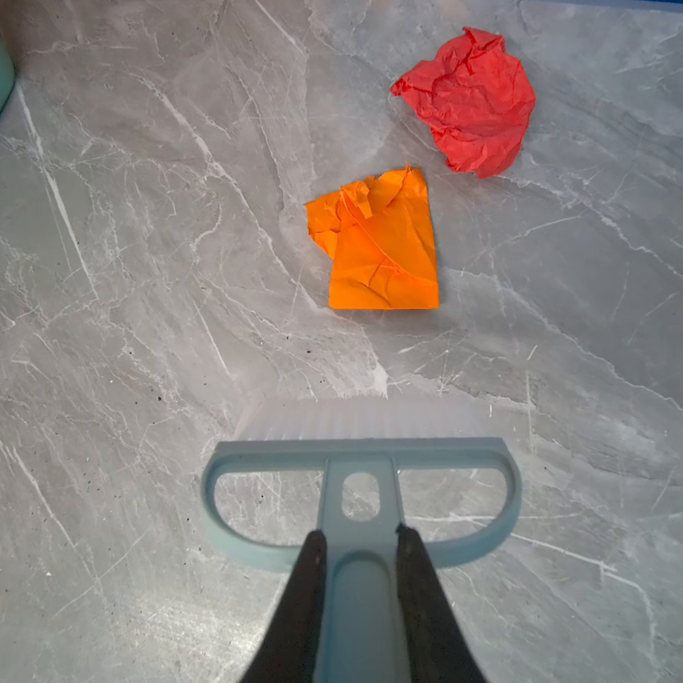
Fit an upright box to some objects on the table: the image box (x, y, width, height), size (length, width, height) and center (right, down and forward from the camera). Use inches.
1. orange crumpled paper: [306, 166, 133, 144]; [3.9, 3.5, 1.4]; [0.9, -2.8, 10.7] in
2. red crumpled paper: [390, 27, 146, 151]; [4.1, 3.8, 1.3]; [4.0, -6.5, 11.2] in

